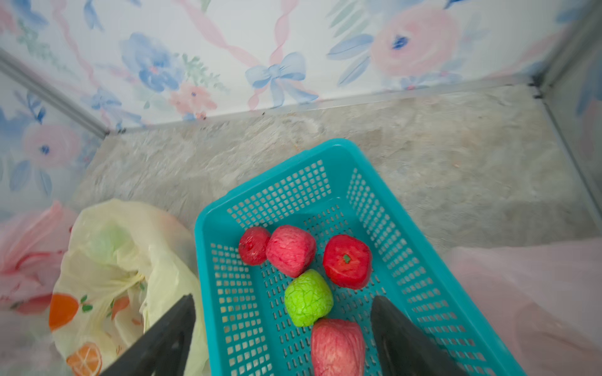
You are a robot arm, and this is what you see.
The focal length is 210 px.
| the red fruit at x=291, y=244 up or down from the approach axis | down |
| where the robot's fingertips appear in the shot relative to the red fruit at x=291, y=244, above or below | below |
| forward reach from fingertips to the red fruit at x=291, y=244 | 18.2 centimeters |
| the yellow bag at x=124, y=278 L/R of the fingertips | left |
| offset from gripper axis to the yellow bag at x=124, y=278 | 31.4 centimeters to the left; 23.5 centimeters down |
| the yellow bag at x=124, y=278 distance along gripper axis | 22.1 centimeters |
